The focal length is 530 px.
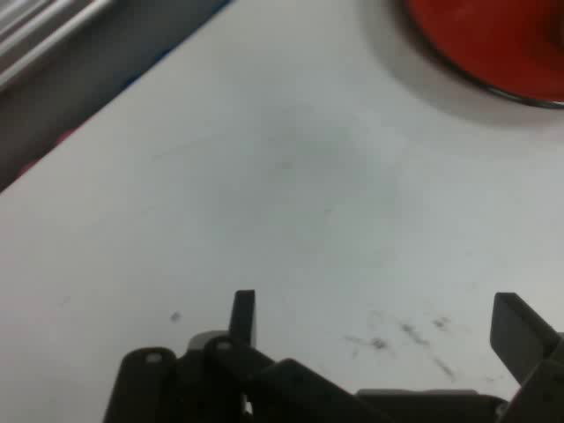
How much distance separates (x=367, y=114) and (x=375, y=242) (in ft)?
0.33

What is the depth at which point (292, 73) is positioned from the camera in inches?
16.18

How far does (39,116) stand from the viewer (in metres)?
0.41

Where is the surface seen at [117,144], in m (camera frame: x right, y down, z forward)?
(-0.119, -0.048, 0.387)

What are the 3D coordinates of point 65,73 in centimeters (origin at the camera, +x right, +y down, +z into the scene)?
(-16.3, -10.4, 40.5)

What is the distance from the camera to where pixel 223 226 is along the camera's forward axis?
1.232 feet

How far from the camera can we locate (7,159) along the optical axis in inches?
16.07

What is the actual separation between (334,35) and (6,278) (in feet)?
0.97

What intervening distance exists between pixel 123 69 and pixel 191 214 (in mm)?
142

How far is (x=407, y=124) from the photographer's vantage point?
0.41 meters

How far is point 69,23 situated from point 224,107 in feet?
0.41

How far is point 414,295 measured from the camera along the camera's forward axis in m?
0.37

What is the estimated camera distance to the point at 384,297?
0.37 m

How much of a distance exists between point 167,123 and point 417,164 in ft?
0.61

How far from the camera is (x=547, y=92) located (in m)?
0.40

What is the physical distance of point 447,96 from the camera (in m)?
0.42

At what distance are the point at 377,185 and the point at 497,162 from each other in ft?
0.31

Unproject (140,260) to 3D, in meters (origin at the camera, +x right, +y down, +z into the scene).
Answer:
(-0.097, 0.034, 0.366)
